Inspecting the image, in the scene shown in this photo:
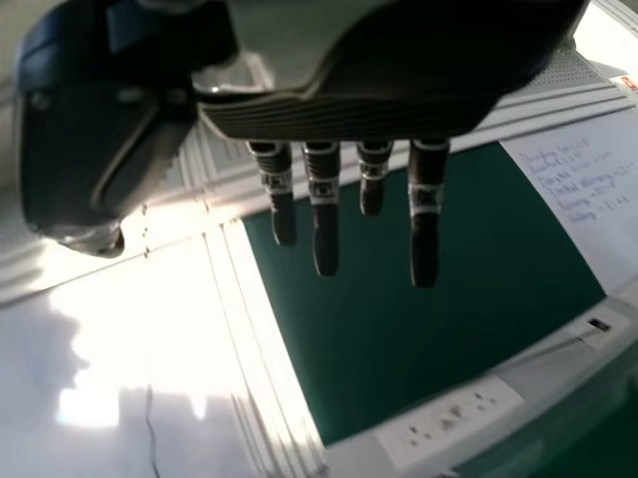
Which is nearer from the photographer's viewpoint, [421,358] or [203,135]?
[421,358]

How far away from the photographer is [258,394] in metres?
0.60

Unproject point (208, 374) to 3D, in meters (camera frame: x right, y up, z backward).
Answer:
(-0.231, -0.236, -0.612)

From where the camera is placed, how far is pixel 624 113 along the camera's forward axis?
1.00 meters

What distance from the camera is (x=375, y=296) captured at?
0.69 metres

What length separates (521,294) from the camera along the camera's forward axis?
0.69m

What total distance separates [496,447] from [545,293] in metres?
0.35

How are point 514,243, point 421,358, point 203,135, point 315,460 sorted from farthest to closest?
1. point 203,135
2. point 514,243
3. point 421,358
4. point 315,460

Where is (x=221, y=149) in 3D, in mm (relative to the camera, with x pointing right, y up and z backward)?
(-283, 215, -855)

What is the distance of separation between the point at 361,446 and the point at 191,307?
0.39 m

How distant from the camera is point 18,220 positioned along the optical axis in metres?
0.74

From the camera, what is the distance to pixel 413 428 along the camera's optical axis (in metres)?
0.52

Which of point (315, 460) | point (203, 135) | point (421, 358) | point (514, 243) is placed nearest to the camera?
point (315, 460)

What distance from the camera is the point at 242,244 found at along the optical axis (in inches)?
28.95

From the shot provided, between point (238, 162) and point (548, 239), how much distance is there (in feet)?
2.36

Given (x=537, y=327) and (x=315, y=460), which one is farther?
(x=537, y=327)

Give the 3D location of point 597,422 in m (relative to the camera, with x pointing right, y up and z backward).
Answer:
(0.430, -0.306, -0.497)

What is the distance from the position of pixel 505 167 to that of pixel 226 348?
2.408 feet

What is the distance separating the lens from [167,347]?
63.2cm

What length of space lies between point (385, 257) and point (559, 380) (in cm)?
38.5

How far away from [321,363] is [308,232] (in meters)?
0.26

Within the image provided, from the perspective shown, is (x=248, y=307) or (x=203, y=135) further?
(x=203, y=135)

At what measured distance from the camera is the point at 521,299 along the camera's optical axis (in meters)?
0.69
